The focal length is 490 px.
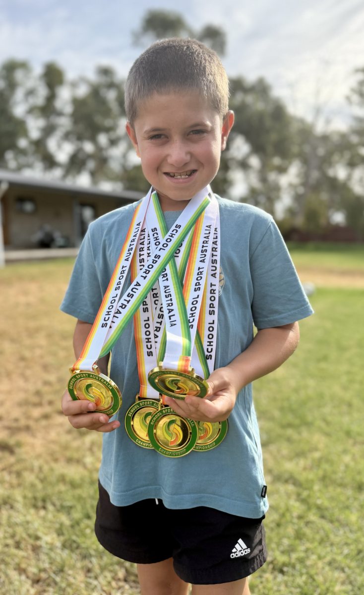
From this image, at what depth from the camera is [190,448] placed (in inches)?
48.6

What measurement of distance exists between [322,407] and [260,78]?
3280cm

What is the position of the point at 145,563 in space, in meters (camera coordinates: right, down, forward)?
(-0.11, 0.77, 1.41)

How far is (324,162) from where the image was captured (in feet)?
142

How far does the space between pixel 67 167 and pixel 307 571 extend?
38130 millimetres

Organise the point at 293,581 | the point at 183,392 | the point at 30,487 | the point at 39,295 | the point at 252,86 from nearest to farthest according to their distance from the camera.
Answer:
the point at 183,392
the point at 293,581
the point at 30,487
the point at 39,295
the point at 252,86

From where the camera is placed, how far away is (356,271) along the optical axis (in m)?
16.4

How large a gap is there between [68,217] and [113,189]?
1537 cm

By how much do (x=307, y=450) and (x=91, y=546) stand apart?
1.64 metres

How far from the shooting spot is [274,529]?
243 centimetres

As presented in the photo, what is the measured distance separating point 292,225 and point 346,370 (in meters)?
29.2

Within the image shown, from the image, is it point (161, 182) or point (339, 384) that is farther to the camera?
point (339, 384)

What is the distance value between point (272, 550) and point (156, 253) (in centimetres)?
171

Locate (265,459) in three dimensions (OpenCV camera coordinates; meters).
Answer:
(0.53, 1.04, 3.13)

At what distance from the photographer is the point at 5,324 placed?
6.92 meters

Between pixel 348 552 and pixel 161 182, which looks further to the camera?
pixel 348 552

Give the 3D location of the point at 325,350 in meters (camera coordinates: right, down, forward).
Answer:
(1.76, 0.65, 5.98)

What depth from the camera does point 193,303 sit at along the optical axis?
1.23 m

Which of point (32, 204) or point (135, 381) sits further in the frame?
point (32, 204)

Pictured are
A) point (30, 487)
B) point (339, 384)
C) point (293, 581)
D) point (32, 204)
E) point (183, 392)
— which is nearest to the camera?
point (183, 392)

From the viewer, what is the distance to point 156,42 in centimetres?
135

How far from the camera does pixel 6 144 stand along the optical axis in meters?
35.4

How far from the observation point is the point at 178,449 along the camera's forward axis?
124 cm
